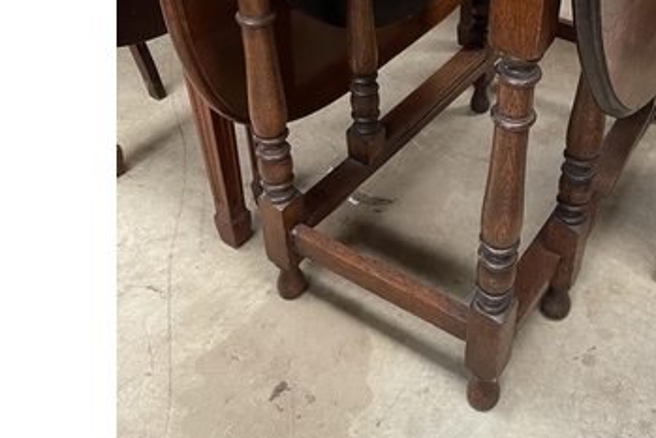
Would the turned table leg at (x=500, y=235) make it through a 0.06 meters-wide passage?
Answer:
Yes
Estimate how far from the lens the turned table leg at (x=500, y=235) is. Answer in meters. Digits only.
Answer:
1.34
